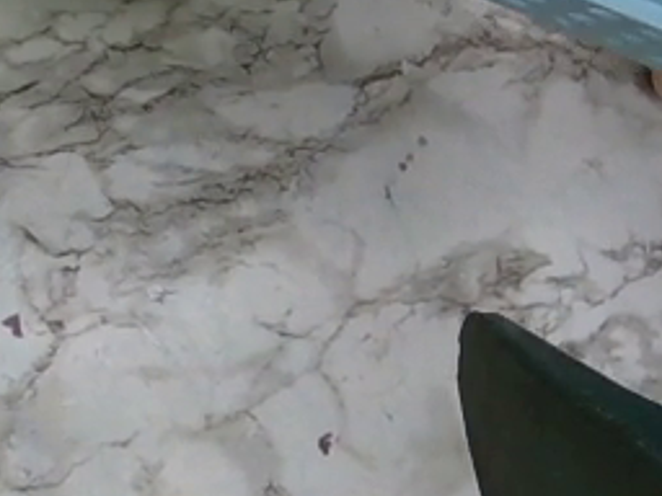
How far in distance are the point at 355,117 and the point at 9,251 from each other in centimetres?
18.3

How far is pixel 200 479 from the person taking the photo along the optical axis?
0.42 m

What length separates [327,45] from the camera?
1.577 ft

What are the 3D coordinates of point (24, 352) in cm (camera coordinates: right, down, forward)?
(-11.8, 4.0, 38.0)

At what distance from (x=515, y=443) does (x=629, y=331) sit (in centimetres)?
47.6

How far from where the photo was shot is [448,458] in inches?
19.62

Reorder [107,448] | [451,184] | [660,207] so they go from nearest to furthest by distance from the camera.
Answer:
[107,448] < [451,184] < [660,207]

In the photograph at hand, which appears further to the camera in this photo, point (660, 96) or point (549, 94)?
point (660, 96)

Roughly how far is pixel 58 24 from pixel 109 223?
8.4cm

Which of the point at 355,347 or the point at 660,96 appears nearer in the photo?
the point at 355,347

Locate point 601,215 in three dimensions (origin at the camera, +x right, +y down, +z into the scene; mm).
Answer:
(147, -18, 580)

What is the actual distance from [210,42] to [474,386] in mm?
325

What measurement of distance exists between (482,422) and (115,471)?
0.931ft

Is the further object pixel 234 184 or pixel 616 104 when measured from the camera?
pixel 616 104

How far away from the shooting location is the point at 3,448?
0.37 meters

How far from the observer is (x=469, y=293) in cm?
51.7

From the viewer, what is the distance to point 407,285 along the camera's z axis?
1.620 ft

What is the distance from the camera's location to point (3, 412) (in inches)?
14.69

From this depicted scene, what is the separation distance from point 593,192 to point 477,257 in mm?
97

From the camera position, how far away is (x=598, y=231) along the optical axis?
1.894 ft

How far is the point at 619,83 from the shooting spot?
0.60 m

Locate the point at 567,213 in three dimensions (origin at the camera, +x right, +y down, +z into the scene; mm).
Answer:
(126, -19, 565)

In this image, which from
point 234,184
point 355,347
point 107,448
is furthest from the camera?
point 355,347
